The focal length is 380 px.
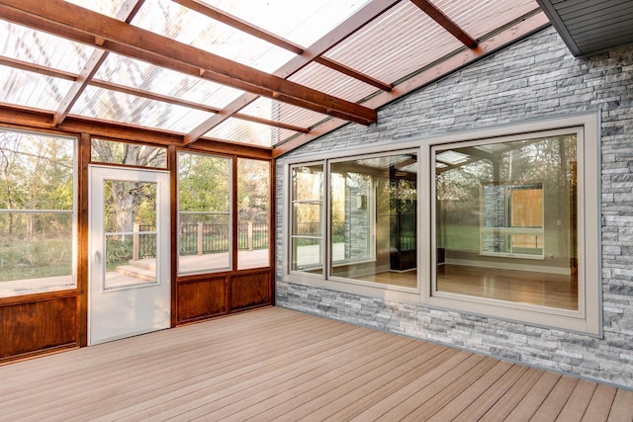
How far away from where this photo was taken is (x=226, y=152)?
230 inches

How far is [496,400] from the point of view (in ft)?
10.2

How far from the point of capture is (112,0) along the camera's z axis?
2678 millimetres

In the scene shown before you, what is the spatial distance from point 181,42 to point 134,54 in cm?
38

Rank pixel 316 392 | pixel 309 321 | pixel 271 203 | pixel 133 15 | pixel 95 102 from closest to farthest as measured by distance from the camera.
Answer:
1. pixel 133 15
2. pixel 316 392
3. pixel 95 102
4. pixel 309 321
5. pixel 271 203

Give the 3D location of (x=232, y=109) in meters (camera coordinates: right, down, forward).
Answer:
(-0.97, -1.19, 4.43)

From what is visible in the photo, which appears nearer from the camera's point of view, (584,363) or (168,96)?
(584,363)

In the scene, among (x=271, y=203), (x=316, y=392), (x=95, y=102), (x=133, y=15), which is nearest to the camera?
(x=133, y=15)

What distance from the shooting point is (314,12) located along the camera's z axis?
315 centimetres

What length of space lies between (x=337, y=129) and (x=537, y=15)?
2.78m

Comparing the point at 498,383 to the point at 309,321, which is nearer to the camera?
the point at 498,383

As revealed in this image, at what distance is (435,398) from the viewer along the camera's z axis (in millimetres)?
3156

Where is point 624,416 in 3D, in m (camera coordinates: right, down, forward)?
(2.30, 1.54, 2.85)

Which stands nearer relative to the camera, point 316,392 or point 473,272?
point 316,392

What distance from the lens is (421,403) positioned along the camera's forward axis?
10.1 feet

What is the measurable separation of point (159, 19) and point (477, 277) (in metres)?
4.06

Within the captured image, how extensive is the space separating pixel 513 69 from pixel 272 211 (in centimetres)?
408

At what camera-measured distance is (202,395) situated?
10.6 ft

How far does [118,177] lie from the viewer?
15.8ft

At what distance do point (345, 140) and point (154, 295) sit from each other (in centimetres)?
342

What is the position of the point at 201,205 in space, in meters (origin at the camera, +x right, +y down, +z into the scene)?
(-1.70, -0.09, 5.62)

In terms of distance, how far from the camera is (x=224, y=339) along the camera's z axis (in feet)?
15.5

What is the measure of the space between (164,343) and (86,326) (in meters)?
0.91
